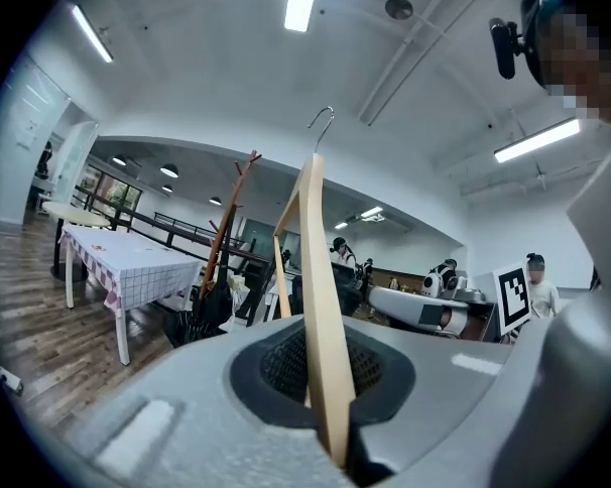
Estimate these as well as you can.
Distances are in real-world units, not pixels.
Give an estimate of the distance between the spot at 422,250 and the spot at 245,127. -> I'd say 4.66 m.
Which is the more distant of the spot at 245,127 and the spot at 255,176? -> The spot at 255,176, it's more distant.
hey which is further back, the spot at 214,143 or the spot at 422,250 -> The spot at 422,250 sits farther back.
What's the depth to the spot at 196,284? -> 1.49 m, roughly.
